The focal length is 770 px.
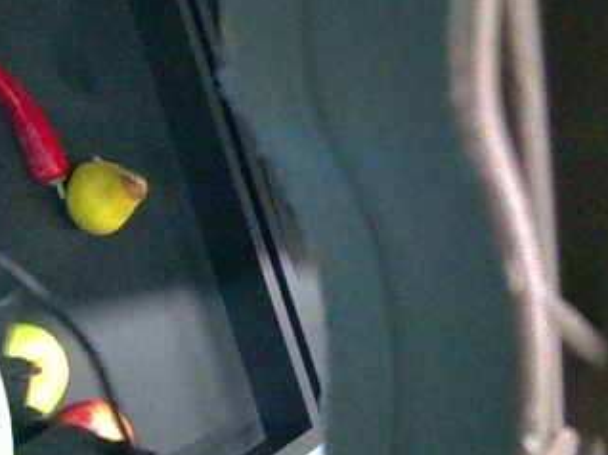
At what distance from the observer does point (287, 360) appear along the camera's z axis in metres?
0.934

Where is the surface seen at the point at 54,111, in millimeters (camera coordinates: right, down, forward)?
(-254, -118, 810)

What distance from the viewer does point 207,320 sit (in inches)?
35.94

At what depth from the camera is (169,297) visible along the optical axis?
871 mm

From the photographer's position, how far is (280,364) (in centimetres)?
93.7

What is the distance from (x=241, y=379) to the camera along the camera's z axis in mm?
933

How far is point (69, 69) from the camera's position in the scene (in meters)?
0.850

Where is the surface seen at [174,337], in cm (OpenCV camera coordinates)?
(-14.0, 12.1, 85.4)

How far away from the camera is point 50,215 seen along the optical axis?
29.95 inches

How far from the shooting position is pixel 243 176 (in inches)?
38.60

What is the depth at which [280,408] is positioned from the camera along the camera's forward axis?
936 mm
